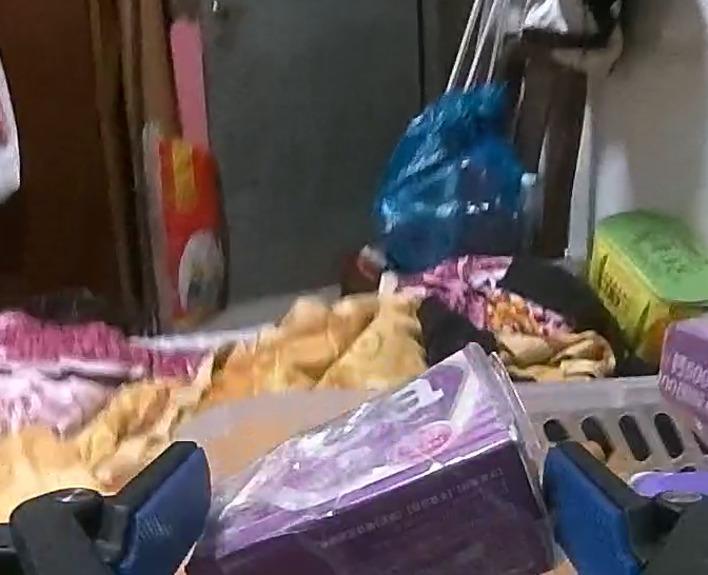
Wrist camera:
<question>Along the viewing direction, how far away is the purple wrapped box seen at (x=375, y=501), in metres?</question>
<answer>0.13 metres.</answer>
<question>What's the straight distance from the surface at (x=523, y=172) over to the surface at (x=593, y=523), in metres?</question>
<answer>1.55 metres.</answer>
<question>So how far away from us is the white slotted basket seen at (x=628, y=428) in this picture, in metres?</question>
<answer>0.31 metres.</answer>
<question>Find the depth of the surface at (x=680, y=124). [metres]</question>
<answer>1.24 metres.</answer>
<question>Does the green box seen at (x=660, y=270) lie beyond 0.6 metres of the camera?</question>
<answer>Yes.</answer>
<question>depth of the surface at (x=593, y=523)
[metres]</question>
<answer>0.11 metres.</answer>
